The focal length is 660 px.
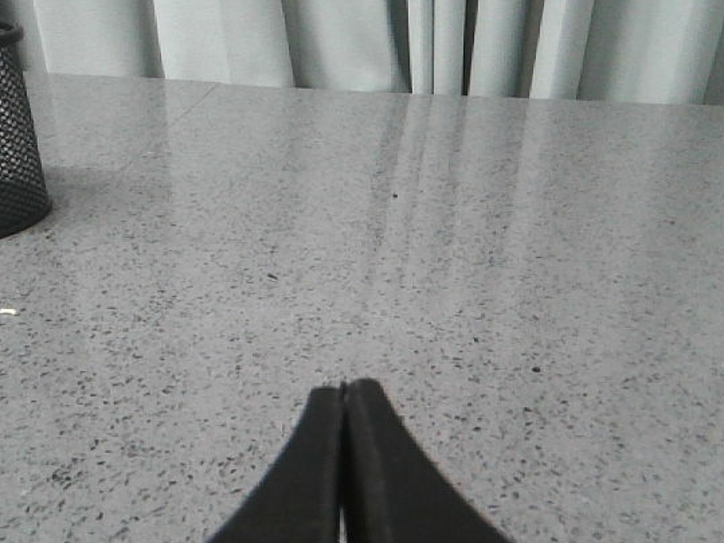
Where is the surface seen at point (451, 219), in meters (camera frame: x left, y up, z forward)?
(-0.051, 0.029, 0.373)

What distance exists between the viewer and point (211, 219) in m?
0.362

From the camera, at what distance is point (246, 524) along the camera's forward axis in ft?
0.238

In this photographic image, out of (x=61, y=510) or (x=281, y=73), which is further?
(x=281, y=73)

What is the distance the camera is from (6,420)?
22.2 centimetres

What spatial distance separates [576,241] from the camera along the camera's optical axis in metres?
0.353

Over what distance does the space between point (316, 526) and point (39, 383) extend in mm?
201

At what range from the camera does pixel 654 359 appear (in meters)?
0.264

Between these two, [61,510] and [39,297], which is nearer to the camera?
[61,510]

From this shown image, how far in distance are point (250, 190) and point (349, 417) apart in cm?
32.0

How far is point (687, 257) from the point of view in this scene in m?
0.341

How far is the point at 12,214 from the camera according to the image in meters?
0.335

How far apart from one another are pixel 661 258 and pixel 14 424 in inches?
11.74

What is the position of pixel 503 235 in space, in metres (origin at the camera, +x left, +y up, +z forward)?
(-0.076, 0.019, 0.357)

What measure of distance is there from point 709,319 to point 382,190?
0.195m

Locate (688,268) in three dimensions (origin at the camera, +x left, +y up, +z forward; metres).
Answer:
(-0.161, 0.002, 0.331)

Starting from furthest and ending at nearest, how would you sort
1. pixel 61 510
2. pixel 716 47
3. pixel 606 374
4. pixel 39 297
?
pixel 716 47 → pixel 39 297 → pixel 606 374 → pixel 61 510

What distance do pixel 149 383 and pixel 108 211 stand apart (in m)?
0.162

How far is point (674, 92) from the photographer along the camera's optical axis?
59.5 centimetres

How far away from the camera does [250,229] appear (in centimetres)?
35.4

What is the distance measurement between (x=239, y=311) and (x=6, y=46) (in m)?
0.169

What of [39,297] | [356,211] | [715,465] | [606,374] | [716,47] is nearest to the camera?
[715,465]

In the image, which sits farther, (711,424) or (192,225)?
(192,225)
